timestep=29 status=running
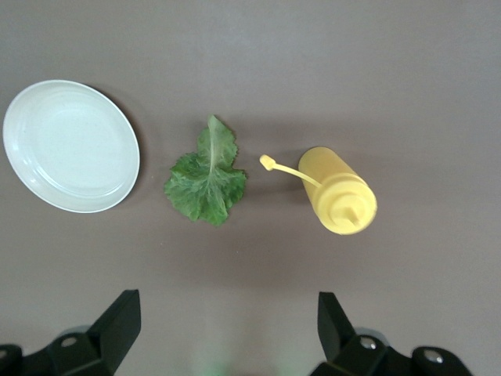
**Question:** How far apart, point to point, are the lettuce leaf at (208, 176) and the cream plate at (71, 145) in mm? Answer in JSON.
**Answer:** {"result_mm": 217}

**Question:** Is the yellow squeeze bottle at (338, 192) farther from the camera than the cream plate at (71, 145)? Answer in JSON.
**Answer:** {"result": false}

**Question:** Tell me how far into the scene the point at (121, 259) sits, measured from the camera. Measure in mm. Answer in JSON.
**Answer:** {"result_mm": 533}

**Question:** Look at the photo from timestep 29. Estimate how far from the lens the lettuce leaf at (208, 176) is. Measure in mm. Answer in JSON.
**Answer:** {"result_mm": 460}

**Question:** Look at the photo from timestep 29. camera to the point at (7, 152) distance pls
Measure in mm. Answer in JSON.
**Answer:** {"result_mm": 445}

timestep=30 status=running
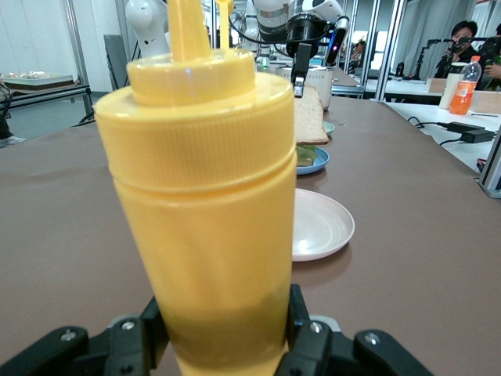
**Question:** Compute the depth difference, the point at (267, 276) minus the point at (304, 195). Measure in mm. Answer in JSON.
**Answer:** {"result_mm": -447}

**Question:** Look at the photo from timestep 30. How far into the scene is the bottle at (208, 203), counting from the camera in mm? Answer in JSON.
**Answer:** {"result_mm": 74}

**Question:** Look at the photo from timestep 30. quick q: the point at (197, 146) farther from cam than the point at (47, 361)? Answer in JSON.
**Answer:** {"result": false}

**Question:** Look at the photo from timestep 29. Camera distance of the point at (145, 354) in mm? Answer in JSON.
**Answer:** {"result_mm": 609}

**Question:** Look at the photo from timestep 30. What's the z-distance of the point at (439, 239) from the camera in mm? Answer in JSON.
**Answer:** {"result_mm": 456}

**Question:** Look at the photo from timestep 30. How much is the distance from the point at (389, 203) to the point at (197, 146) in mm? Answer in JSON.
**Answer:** {"result_mm": 555}

